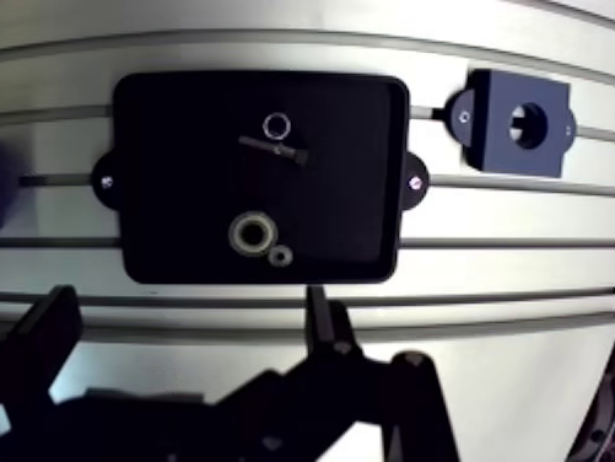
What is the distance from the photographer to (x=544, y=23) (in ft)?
1.035

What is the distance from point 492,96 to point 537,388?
0.289m

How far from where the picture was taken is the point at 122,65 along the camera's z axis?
296mm

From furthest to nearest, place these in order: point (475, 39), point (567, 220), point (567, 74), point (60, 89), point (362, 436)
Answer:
point (362, 436) → point (567, 220) → point (567, 74) → point (475, 39) → point (60, 89)

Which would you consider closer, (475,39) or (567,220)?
(475,39)

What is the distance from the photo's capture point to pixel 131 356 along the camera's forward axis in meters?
0.352

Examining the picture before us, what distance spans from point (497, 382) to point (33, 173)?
44.0 centimetres

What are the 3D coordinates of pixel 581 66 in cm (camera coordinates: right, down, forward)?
(23.1, -13.7, 32.9)

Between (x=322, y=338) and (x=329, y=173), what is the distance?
0.212 metres

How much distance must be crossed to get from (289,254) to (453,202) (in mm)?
134

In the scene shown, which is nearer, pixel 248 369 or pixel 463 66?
pixel 463 66

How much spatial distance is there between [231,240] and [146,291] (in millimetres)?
85

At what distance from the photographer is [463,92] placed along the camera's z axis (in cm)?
32.0

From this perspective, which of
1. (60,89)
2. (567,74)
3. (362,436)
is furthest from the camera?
(362,436)

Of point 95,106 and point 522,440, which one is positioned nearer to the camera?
point 95,106

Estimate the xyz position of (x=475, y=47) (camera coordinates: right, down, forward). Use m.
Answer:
(0.128, -0.138, 0.320)

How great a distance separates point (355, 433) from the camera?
408mm

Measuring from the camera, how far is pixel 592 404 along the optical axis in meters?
0.440

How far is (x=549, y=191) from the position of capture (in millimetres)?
364

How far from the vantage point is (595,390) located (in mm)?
424

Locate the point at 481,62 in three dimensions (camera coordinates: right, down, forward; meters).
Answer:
(0.133, -0.127, 0.322)

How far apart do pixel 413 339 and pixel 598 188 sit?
0.221 metres

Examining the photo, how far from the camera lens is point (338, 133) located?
1.057ft
